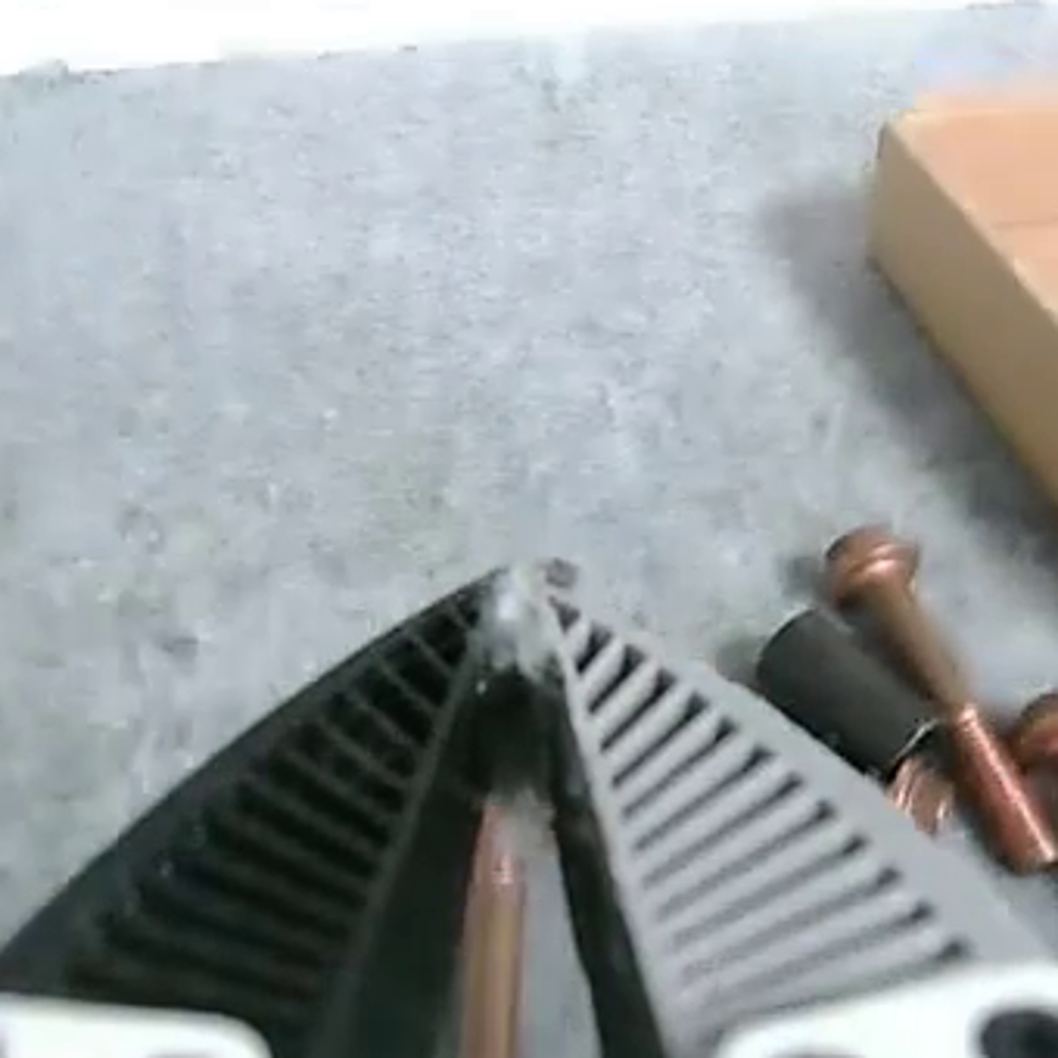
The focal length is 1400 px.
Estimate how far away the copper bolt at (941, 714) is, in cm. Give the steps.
True size ≈ 6.8 cm
Opposite edges: (855, 533), (1016, 870)
Size in the image = √((1016 - 855)² + (870 - 533)²) = 373 px
Distance = focal length × true size / size in the image = 1400 × 6.8 / 373 = 25.5 cm
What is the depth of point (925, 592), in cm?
28.5
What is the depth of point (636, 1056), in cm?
8.5
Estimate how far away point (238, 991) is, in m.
0.084
